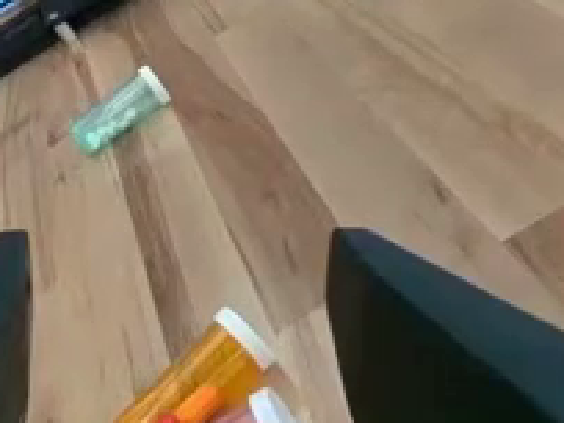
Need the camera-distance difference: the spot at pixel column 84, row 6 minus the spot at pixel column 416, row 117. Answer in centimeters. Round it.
Around 30 cm.
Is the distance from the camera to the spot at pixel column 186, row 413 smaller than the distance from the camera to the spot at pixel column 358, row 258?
No.
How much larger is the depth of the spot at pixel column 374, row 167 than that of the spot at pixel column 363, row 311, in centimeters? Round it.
Around 30 cm.
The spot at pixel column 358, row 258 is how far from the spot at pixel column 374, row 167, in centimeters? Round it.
Around 30 cm.
